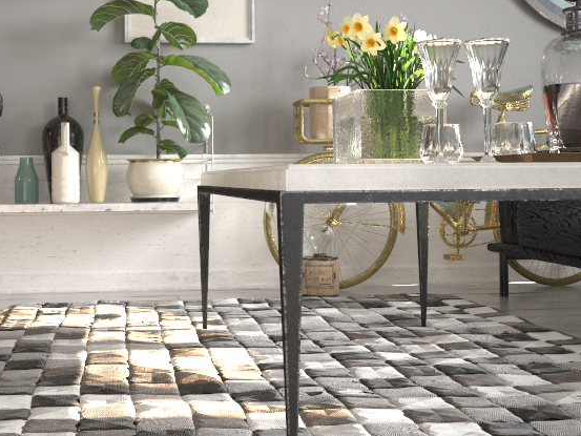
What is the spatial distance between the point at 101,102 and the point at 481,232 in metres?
1.84

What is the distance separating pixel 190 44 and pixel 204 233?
1443 millimetres

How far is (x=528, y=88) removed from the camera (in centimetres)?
409

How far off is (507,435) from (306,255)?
2041 mm

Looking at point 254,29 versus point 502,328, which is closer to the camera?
point 502,328

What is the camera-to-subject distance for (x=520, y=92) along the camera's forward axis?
4081 mm

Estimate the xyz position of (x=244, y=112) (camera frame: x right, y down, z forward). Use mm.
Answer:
(-208, -472, 4152)

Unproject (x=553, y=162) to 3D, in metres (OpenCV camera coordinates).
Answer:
(0.46, -0.10, 1.68)

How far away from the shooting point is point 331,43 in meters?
2.25

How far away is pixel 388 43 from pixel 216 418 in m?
0.93

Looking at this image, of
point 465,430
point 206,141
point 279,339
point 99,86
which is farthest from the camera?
point 206,141

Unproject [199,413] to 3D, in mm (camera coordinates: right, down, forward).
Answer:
(-180, 382, 1834)

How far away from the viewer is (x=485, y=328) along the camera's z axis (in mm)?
2897

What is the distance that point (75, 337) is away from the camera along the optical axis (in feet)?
8.93

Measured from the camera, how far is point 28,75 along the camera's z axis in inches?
156

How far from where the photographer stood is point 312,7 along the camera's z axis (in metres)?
4.19

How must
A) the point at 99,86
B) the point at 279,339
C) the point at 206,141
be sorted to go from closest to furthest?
1. the point at 279,339
2. the point at 99,86
3. the point at 206,141

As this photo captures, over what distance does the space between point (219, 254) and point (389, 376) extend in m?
2.00

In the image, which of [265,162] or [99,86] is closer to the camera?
[99,86]

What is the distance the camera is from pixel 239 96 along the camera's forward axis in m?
4.15

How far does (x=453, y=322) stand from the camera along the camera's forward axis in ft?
10.00

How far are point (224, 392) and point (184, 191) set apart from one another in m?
2.13

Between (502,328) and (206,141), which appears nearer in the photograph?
(502,328)
